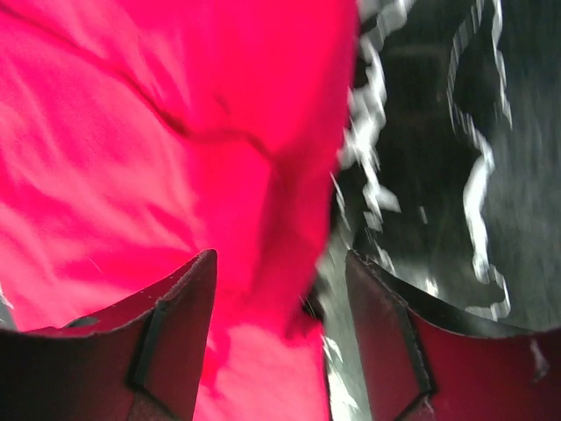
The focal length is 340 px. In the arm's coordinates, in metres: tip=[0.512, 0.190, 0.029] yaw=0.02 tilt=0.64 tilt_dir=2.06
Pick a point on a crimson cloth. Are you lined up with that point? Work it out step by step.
Crimson cloth: pixel (170, 127)
Where the gripper would land, going straight down: (284, 253)
Offset right in the image: about -0.053 m
Offset up in the image: about 0.054 m
Image right, in the arm's axes = (cos(yaw), sin(yaw)) = (cos(0.02), sin(0.02)) = (1.000, 0.020)
Image up, in the arm's axes = (-sin(yaw), cos(yaw)) = (-0.020, 1.000)
Move = offset right * image right + offset up * image up = -0.053 * (1.000, 0.020) + 0.054 * (-0.020, 1.000) = (-0.054, 0.053) m
Target = tip + move = (0.512, 0.190) + (-0.054, 0.053) = (0.458, 0.243) m
Distance to move = sqrt((-0.054)^2 + 0.053^2) = 0.076 m
Lined up (within 0.02 m)? 0.076 >= 0.02, so no
